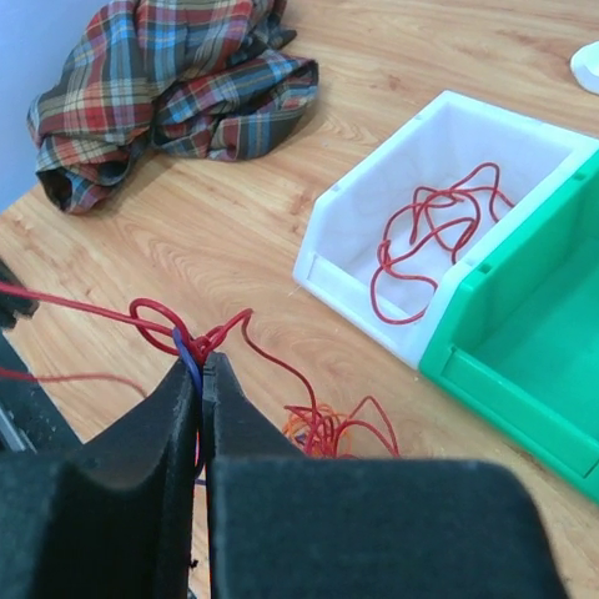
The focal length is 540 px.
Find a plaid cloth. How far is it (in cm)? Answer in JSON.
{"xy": [179, 84], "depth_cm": 56.2}
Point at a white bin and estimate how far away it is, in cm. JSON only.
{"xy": [462, 134], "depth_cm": 41.1}
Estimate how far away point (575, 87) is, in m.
0.473
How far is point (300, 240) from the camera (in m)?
0.475
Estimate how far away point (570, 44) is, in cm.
50.7
